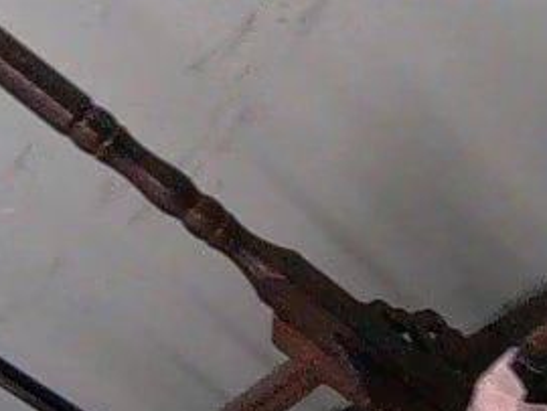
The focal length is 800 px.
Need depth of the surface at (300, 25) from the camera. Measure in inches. 12.6 in
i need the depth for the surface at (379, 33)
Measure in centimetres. 31.4 cm
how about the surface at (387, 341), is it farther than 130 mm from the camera Yes
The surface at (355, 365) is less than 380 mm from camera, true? Yes
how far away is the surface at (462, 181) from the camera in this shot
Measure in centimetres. 34.7 cm
